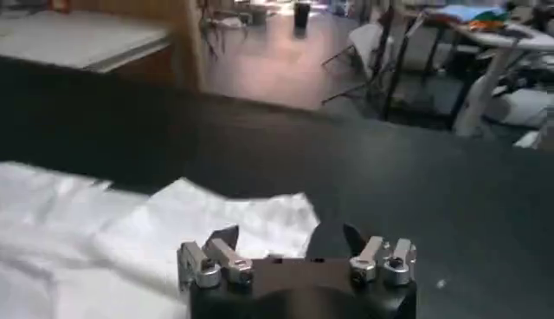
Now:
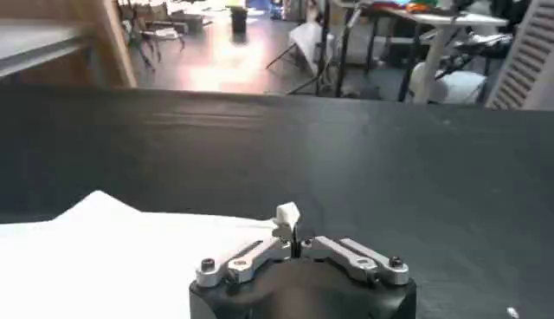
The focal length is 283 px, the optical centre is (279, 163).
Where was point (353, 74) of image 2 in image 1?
[409, 80]
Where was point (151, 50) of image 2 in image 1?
[217, 39]
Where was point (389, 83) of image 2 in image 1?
[445, 93]
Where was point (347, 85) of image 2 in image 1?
[400, 93]
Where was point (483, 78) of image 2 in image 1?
[553, 99]
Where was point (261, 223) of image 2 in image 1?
[293, 206]
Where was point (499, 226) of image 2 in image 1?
[457, 237]
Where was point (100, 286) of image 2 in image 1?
[197, 226]
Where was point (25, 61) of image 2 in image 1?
[130, 57]
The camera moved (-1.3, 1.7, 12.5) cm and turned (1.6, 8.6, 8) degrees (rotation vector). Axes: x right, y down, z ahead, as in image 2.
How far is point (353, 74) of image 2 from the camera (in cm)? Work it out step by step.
In image 1: (409, 80)
Lens distortion: small
Without the rotation = (409, 80) rotated by (-1.6, -8.6, -8) degrees = (349, 79)
Parallax in y = 79 − 74 = 5 px, too small to triangulate
Depth by eye ≈ 314.0 cm
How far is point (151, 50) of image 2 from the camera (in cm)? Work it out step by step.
In image 1: (217, 39)
Lens distortion: small
Without the rotation = (217, 39) rotated by (-1.6, -8.6, -8) degrees = (155, 56)
Parallax in y = 56 − 50 = 6 px, too small to triangulate
Depth by eye ≈ 370.4 cm
